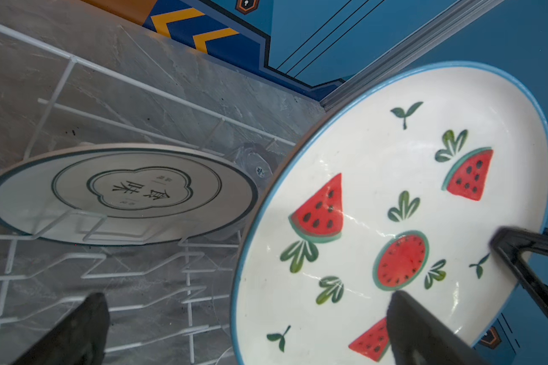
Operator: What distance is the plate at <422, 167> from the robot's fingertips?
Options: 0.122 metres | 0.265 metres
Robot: 0.122 metres
